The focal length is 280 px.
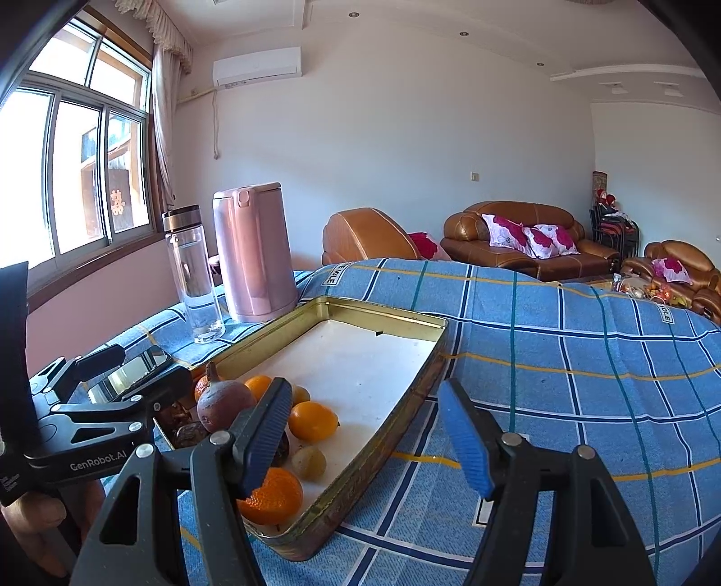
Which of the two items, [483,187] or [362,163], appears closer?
[362,163]

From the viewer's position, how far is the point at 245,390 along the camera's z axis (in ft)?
0.67

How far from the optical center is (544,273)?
76.66 inches

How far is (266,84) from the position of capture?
1.75 metres

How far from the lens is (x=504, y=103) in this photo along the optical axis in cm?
220.3

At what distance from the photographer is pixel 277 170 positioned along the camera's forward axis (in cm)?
213.7

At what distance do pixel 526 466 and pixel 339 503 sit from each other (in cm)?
12.7

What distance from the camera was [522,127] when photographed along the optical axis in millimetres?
2348

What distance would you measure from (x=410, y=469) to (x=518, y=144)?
138.50 inches

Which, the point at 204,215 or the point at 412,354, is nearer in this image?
the point at 412,354

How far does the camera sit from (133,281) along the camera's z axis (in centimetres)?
126.6

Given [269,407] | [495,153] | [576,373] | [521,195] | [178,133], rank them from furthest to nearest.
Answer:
[521,195], [495,153], [178,133], [576,373], [269,407]

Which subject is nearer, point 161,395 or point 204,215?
point 161,395

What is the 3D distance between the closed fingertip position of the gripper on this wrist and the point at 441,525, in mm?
122

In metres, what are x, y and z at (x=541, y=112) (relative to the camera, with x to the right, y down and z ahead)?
(2.272, -2.534, 2.285)

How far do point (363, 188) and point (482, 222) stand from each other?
114.8 centimetres

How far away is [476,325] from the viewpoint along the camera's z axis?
0.37 metres

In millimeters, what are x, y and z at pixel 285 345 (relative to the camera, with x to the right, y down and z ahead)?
(-106, 47, 359)

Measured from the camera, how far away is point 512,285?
0.39m

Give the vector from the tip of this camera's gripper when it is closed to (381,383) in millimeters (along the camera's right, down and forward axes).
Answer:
(17, 40, 154)

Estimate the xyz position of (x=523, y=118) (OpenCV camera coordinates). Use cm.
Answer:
(191.7, -230.3, 230.1)

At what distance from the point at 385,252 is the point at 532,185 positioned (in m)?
2.67

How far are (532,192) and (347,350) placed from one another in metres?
3.44

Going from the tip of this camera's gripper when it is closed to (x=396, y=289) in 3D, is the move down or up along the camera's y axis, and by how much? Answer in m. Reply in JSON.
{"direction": "up", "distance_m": 0.071}

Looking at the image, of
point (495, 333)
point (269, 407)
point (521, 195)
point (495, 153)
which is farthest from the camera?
point (521, 195)

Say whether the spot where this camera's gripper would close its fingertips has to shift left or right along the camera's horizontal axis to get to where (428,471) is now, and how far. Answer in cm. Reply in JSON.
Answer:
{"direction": "right", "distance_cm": 4.9}

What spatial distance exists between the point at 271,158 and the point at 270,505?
2.55 m
